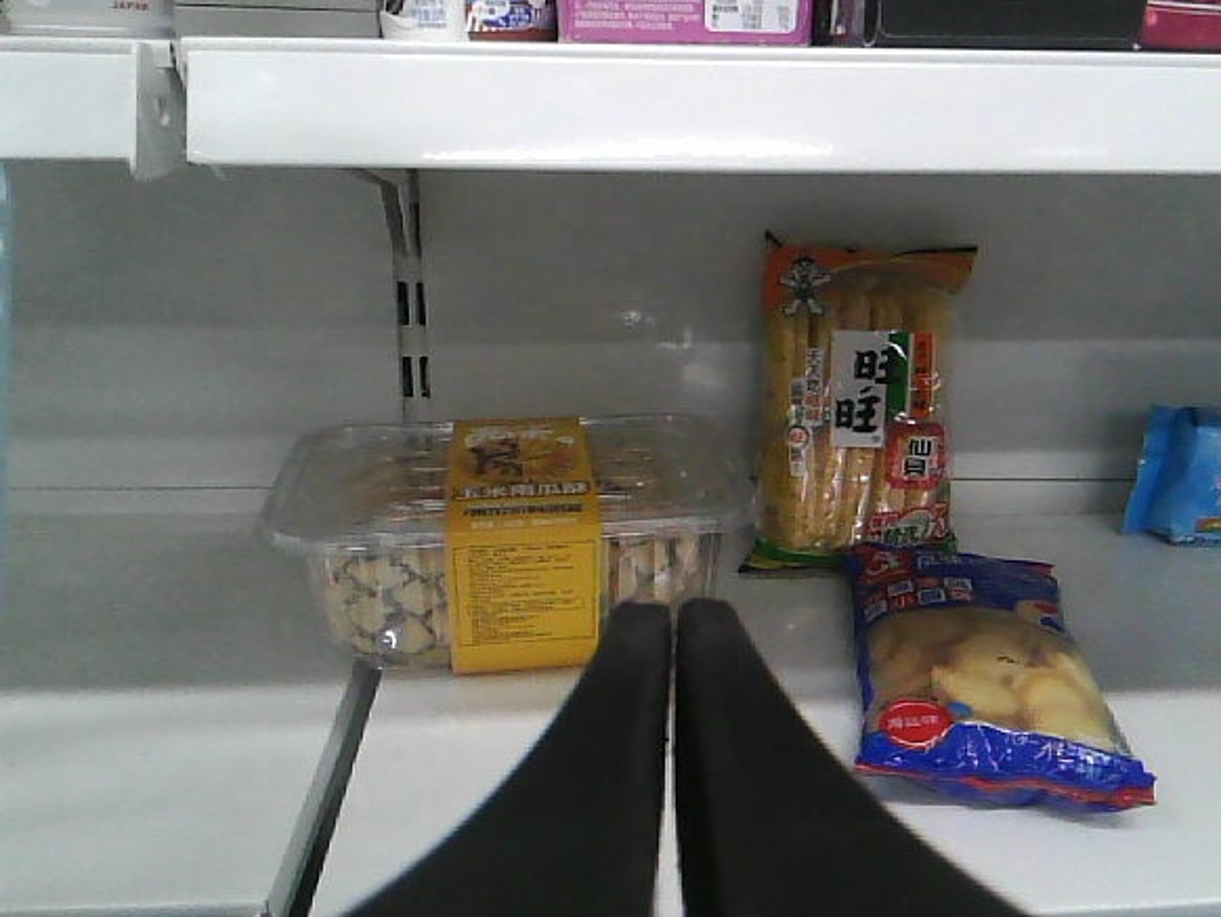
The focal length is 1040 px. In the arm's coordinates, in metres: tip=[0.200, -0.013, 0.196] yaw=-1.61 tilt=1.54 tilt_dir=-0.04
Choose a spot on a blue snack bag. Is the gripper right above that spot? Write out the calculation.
Blue snack bag: at (989, 672)
Going straight down, the gripper lands at: (664, 867)
Gap right in the picture ≈ 0.154 m
Gap up in the picture ≈ 0.293 m
Picture right, in the arm's axes = (cos(yaw), sin(yaw)) = (cos(-1.61), sin(-1.61)) = (-0.039, -0.999)
Picture up, in the arm's axes = (-sin(yaw), cos(yaw)) = (0.999, -0.039)
Move = gap right × picture right + gap up × picture up = 0.154 × (-0.039, -0.999) + 0.293 × (0.999, -0.039) = (0.287, -0.165) m
New position = tip + move = (0.200, -0.013) + (0.287, -0.165) = (0.487, -0.178) m
Distance to move = √(0.287² + (-0.165)²) = 0.331 m
Lined up (within 0.02 m)? 0.331 ≥ 0.02, so no
